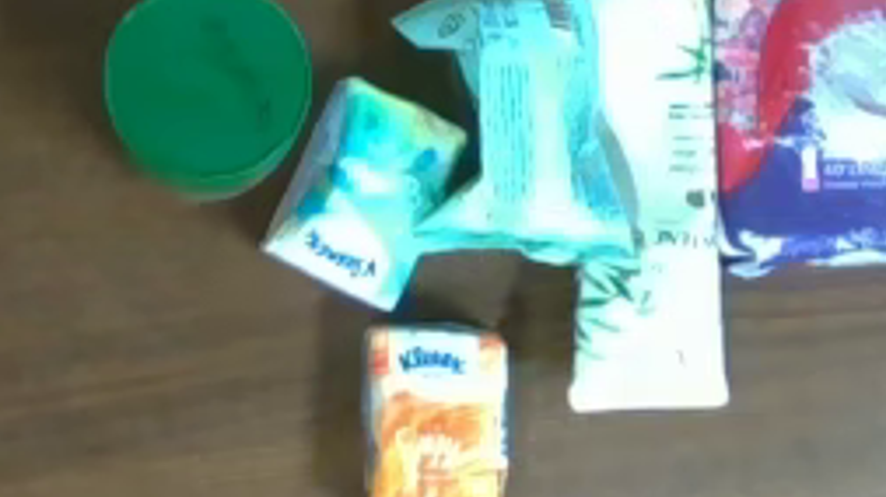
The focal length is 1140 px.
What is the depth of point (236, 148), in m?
0.360
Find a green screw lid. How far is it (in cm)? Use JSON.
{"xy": [208, 75], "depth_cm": 36.2}
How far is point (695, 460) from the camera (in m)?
0.460
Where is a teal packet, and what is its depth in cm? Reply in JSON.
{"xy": [544, 208], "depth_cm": 41.0}
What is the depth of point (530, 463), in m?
0.446
